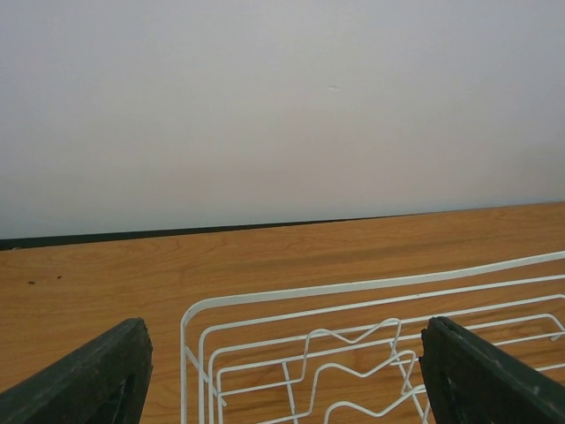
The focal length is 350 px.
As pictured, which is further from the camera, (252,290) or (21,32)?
(252,290)

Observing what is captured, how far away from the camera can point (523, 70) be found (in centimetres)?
38.8

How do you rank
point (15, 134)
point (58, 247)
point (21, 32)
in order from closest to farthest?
point (21, 32), point (15, 134), point (58, 247)

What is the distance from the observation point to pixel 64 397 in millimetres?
60

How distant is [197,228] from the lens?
0.49m

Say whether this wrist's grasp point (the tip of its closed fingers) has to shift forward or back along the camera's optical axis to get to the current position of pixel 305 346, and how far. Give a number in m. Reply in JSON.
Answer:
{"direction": "forward", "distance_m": 0.222}

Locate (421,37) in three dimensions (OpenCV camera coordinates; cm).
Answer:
(14.4, -17.8, 34.8)

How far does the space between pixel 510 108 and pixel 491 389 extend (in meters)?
0.46

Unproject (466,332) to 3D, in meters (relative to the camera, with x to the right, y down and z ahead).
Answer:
(0.043, 0.028, 0.079)

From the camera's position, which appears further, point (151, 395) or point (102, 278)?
point (102, 278)

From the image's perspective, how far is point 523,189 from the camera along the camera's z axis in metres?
0.52

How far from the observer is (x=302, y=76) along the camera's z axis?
1.186ft

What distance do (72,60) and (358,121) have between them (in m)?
0.30

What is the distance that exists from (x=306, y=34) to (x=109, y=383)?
339 mm

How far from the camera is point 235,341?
0.36 m

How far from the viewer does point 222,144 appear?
40.5cm

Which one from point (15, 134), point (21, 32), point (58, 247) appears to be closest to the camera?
point (21, 32)

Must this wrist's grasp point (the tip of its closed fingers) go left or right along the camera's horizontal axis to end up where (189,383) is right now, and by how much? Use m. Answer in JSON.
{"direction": "left", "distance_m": 0.088}

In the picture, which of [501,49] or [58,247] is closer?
[501,49]

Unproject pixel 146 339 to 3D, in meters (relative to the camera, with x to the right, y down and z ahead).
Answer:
(-0.037, 0.036, 0.097)

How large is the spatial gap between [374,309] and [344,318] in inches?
1.52

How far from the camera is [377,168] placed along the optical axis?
459mm

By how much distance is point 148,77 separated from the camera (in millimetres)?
342

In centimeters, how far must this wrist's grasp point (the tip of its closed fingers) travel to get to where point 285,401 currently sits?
26.3

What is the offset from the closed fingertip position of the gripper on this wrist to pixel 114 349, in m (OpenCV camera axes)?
(-0.038, -0.004, -0.018)

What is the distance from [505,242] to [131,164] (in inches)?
20.06

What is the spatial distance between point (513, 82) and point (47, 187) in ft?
1.86
